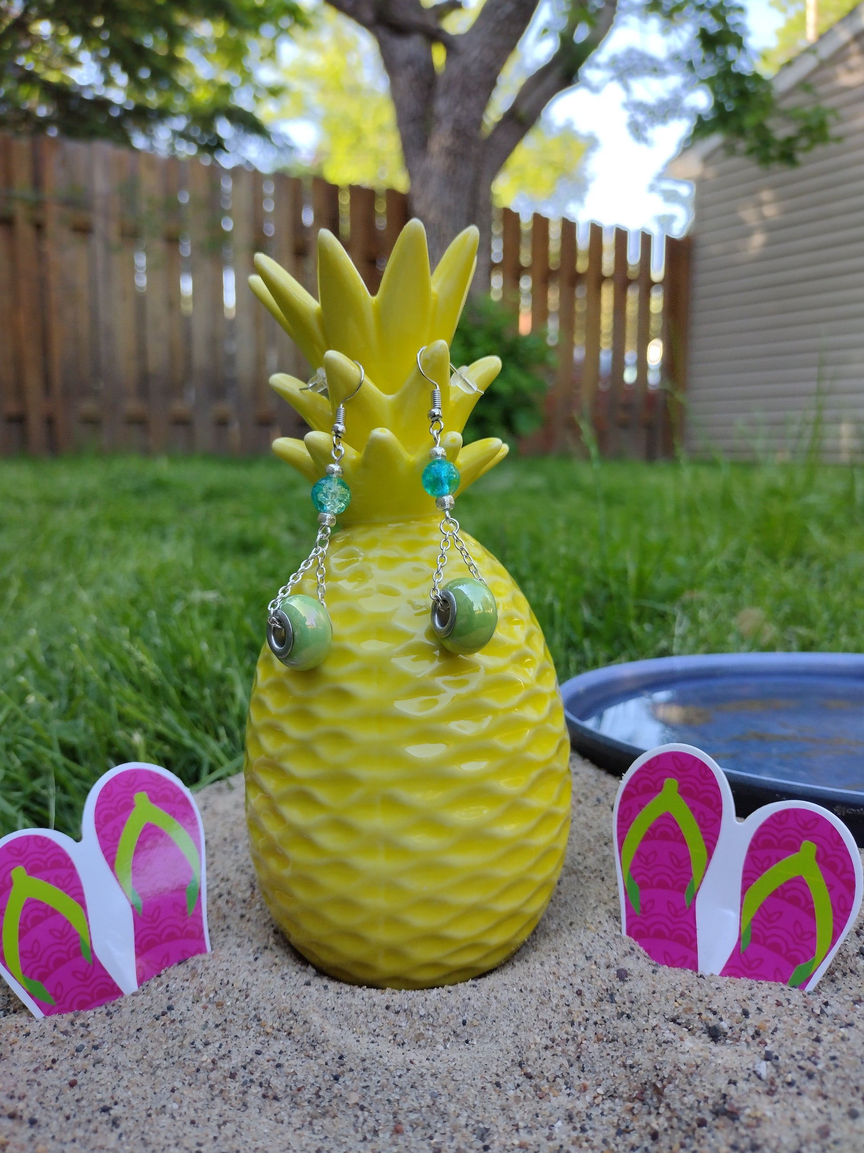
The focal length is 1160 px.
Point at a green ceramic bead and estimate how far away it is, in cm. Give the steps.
Location: (465, 616)
Edges: (460, 653), (471, 576)
Size in the image = √((471 − 460)² + (653 − 576)²) = 78 px
Physical size ≈ 1.4 cm
Distance from the camera = focal length × physical size / size in the image = 1160 × 1.4 / 78 = 20.8 cm
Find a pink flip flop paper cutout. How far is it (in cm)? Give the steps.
Location: (153, 861)
Edges: (130, 764), (176, 963)
Size in the image = √((176 − 130)² + (963 − 764)²) = 204 px
Physical size ≈ 4.2 cm
Distance from the camera = focal length × physical size / size in the image = 1160 × 4.2 / 204 = 23.9 cm
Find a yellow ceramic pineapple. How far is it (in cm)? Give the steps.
Location: (395, 710)
Edges: (407, 226), (418, 981)
Size in the image = √((418 − 407)² + (981 − 226)²) = 755 px
Physical size ≈ 14.5 cm
Distance from the camera = focal length × physical size / size in the image = 1160 × 14.5 / 755 = 22.3 cm
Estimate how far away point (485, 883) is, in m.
0.218
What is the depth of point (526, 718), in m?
0.227
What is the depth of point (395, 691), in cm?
21.9
